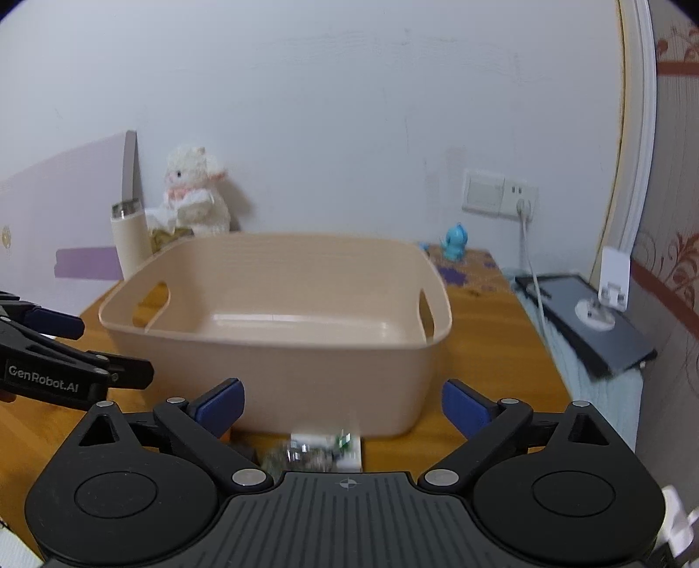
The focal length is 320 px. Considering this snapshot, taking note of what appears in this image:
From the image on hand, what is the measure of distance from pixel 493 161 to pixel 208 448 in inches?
27.46

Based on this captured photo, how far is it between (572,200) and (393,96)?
45.8 centimetres

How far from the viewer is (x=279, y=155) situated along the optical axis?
0.623 meters

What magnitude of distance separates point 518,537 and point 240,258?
0.389 m

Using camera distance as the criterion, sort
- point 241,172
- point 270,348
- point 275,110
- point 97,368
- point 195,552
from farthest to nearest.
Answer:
point 241,172
point 275,110
point 270,348
point 97,368
point 195,552

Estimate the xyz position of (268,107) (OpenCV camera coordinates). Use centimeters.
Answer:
(-15.9, -41.0, 56.8)

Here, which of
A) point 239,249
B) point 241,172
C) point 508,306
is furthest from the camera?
point 241,172

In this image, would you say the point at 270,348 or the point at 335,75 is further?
the point at 335,75

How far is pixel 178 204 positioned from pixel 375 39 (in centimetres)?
50.5

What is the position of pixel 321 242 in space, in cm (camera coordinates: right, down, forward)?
(-2.8, -7.5, 36.9)

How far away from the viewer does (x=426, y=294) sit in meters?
0.309

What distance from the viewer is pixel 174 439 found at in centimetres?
7.0

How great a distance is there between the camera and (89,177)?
23.76 inches

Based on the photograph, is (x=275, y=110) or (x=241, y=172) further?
(x=241, y=172)

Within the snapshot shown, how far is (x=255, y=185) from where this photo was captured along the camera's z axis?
26.07 inches

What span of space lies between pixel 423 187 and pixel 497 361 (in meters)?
0.411

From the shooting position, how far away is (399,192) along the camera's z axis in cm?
64.2

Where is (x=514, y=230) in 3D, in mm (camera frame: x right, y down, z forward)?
(377, -171, 650)

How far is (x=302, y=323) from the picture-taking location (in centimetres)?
40.9

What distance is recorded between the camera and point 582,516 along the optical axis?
3.8 centimetres

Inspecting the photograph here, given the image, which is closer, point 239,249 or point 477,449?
point 477,449

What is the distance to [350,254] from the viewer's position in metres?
0.373

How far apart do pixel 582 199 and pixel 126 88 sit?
1128 millimetres
